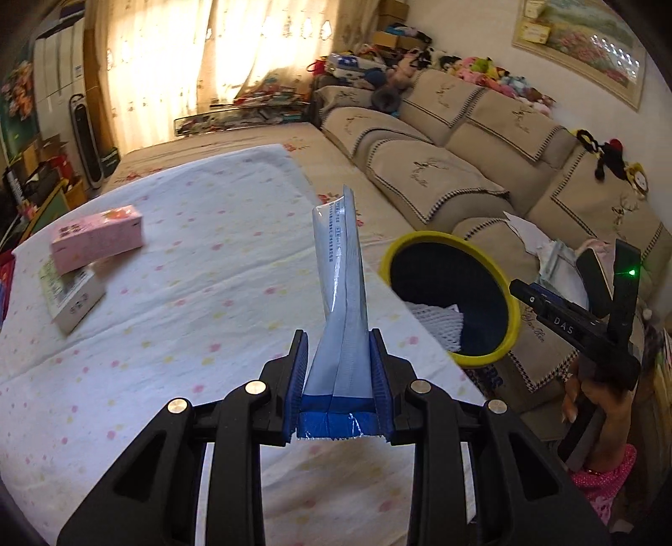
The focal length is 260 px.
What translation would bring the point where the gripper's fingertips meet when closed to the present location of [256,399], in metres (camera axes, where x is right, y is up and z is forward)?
(-0.022, -0.001, -0.064)

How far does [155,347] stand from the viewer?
18.1 cm

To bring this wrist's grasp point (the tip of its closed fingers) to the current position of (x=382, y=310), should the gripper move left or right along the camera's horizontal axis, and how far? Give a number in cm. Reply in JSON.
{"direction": "right", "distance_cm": 4.7}

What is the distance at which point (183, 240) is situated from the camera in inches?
10.43

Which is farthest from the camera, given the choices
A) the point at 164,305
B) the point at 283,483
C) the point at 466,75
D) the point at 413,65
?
the point at 413,65

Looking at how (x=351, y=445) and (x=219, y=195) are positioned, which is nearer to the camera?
(x=351, y=445)

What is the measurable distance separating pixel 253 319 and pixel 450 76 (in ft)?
7.061

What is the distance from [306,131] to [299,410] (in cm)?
228.5

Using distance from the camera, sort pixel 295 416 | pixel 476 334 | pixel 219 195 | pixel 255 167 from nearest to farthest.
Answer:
pixel 295 416 < pixel 219 195 < pixel 255 167 < pixel 476 334

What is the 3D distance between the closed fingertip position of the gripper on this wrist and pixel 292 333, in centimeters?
9.1

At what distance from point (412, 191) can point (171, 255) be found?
3.479ft

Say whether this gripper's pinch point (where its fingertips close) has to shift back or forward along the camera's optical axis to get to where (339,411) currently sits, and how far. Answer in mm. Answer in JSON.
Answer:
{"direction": "back", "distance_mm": 52}

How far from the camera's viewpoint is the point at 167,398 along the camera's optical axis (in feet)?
0.515

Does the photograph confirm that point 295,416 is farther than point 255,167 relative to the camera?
No

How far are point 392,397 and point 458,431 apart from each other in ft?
0.075

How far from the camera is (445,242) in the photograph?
411 millimetres

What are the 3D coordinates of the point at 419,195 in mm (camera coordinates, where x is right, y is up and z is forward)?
(377, 355, 1052)

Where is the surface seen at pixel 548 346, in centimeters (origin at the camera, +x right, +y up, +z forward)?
(67.6, -22.0, 58.1)

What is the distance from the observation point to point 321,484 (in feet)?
0.452

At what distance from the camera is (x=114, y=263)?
0.742 feet

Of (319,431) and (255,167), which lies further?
(255,167)

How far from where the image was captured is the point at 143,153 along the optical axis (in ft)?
5.380

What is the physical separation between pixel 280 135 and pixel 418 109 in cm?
111.2

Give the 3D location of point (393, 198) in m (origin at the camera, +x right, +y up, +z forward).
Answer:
(0.308, 0.397, 1.257)

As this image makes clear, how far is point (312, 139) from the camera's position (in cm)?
182.5

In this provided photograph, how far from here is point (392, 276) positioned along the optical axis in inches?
15.38

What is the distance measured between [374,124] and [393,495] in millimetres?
1713
